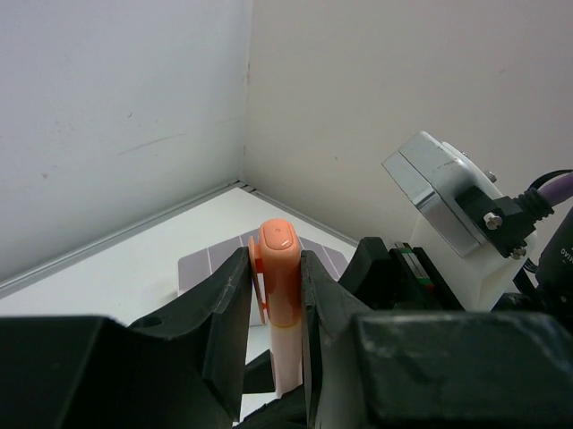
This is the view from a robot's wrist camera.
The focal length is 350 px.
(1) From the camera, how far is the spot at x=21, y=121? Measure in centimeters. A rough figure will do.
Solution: around 51 centimeters
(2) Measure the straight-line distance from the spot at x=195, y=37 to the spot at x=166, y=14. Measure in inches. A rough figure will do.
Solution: around 3 inches
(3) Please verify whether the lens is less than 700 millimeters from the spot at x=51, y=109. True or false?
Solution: true
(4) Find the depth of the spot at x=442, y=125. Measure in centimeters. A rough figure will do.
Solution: around 67 centimeters
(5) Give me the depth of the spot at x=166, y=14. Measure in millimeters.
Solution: around 624 millimeters
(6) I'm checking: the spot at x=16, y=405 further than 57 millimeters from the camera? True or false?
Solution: false
